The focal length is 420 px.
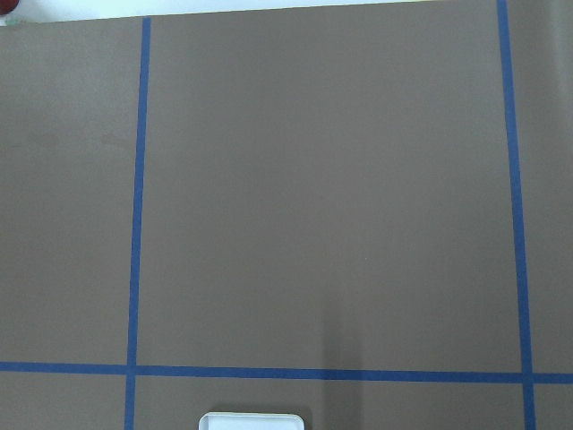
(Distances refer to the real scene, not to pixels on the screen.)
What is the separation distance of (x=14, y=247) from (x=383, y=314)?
41.3 cm

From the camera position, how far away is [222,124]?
18.27 inches

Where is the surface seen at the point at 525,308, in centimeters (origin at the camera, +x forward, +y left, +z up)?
(41.2, -23.7, -9.0)

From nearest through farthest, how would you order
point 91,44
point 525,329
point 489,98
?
point 525,329 → point 489,98 → point 91,44

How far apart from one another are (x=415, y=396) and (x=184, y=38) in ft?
1.512

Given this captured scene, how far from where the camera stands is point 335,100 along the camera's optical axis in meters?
0.455

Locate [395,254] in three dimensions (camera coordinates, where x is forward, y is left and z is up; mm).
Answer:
(430, -112, -39)

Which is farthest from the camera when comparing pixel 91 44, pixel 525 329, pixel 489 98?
pixel 91 44

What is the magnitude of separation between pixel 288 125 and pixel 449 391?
318 millimetres

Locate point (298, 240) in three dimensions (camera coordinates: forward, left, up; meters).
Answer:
(0.441, -0.012, -0.024)

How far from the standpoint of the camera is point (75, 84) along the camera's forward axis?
487mm

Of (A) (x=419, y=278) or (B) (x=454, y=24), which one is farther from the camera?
(B) (x=454, y=24)

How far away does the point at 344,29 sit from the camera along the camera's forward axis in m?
0.465

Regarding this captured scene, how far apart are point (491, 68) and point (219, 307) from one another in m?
0.386

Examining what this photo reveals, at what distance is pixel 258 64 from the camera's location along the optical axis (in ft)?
1.537

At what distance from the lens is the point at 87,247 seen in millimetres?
461

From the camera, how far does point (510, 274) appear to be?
0.417m

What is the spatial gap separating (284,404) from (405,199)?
9.60 inches

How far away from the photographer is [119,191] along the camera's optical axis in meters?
0.466

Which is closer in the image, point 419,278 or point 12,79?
point 419,278

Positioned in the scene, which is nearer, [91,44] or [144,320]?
[144,320]

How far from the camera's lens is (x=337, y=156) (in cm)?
44.8

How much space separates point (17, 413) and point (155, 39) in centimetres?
44.2
